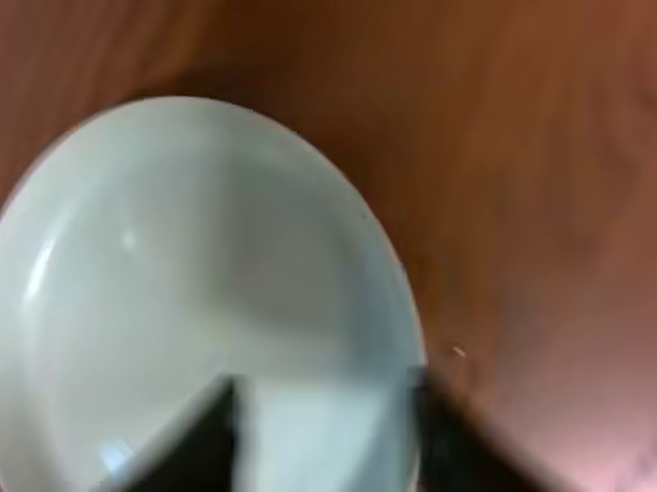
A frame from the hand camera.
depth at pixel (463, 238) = 6 in
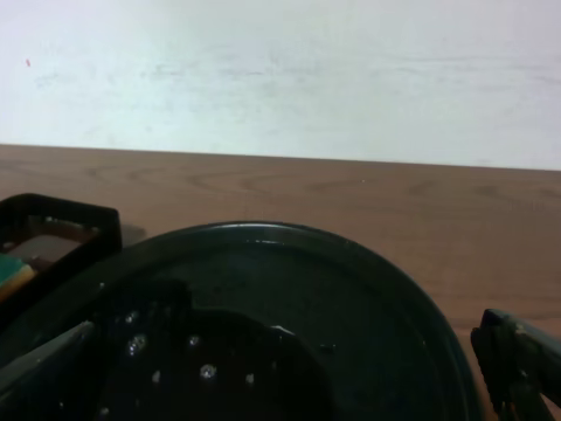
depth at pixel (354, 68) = 21 in
